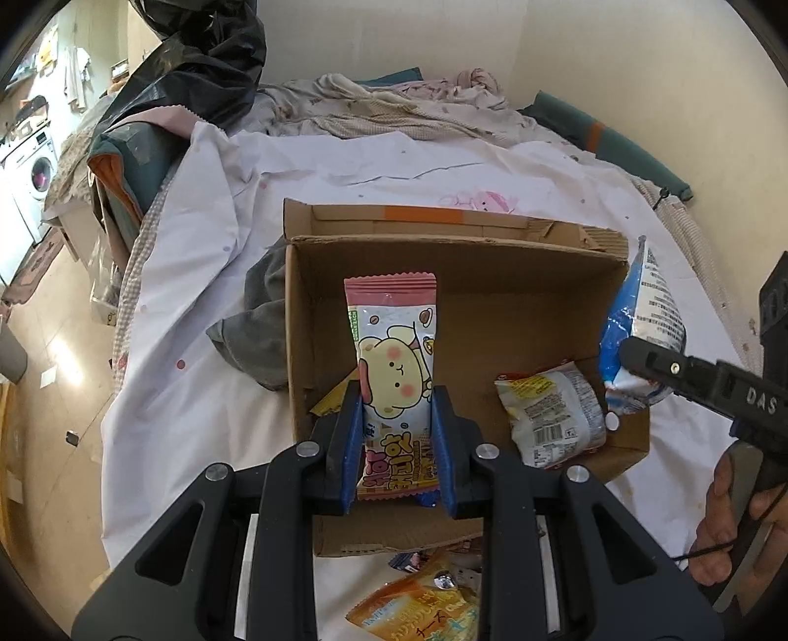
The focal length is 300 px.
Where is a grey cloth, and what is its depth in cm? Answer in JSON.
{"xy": [250, 339], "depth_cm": 25.4}
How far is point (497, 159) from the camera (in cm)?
66.3
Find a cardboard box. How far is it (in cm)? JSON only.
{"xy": [526, 290], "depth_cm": 28.4}
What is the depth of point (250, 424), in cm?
23.9
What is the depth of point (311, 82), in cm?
91.7
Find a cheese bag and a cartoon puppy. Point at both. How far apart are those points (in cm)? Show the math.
Cheese bag: at (389, 310), depth ≈ 11.3 cm
Cartoon puppy: at (392, 368), depth ≈ 10.9 cm
Gap across the image ≈ 2.1 cm
Depth gap = 11.3 - 10.9 = 0.4 cm
Distance = √(gap across the image² + depth gap²) = √(2.1² + 0.4²) = 2.1 cm
